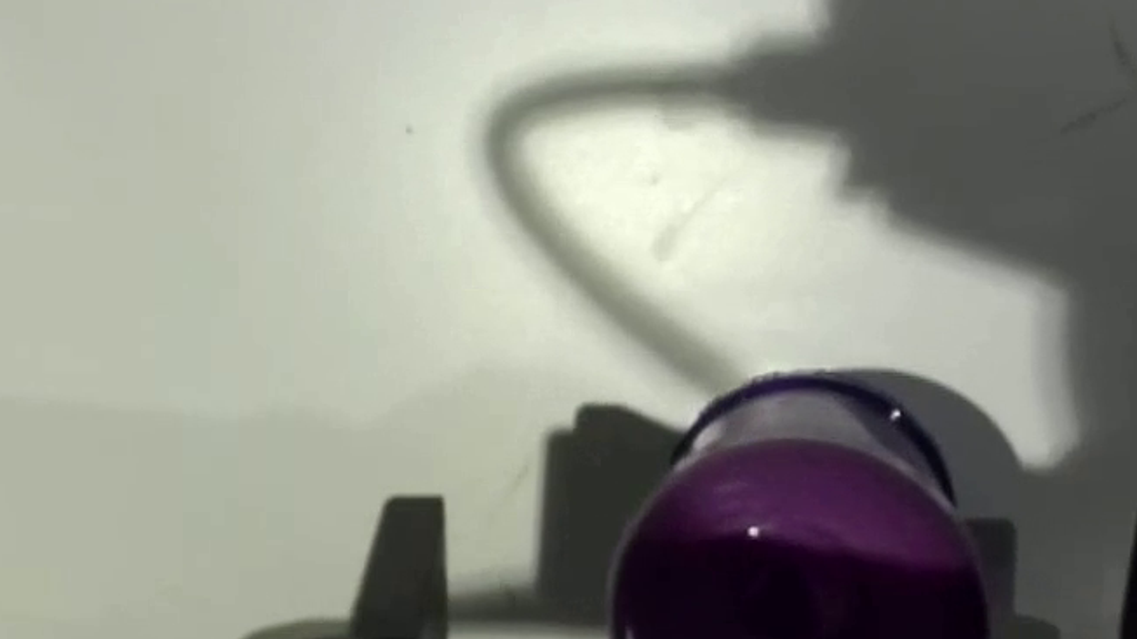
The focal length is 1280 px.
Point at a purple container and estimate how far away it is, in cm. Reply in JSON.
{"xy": [796, 596], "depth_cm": 14.9}
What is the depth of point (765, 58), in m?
0.20
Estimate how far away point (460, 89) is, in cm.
20.8
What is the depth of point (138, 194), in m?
0.23
